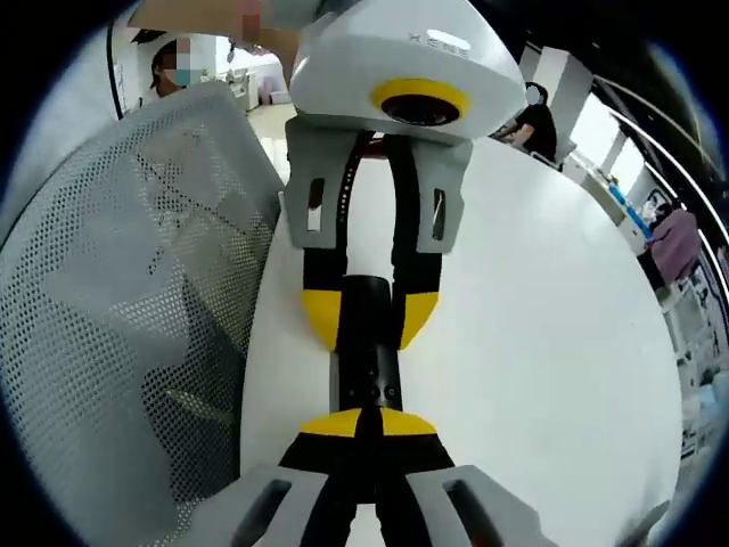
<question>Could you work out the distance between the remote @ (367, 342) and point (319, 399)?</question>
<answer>4.8cm.</answer>
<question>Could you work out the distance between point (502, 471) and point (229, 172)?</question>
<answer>34.4cm.</answer>
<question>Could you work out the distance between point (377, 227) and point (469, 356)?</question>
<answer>14.7cm.</answer>
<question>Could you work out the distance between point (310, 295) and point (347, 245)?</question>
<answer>9.4cm.</answer>
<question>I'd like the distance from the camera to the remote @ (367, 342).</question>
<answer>15.4cm.</answer>
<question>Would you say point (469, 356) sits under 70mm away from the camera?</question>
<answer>No.</answer>
